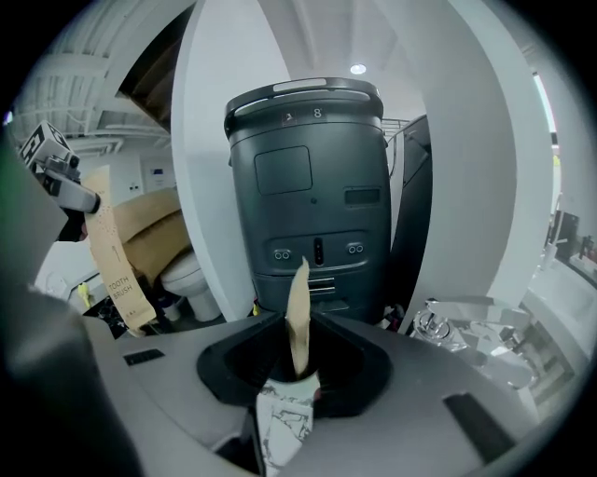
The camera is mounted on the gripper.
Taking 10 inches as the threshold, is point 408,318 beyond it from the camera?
Yes.
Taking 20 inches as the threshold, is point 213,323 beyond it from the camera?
Yes.
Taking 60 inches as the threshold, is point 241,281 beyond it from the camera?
No.
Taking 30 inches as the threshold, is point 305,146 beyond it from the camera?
No.
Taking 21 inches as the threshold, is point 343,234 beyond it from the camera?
No.
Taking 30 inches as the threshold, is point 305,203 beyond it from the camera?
No.
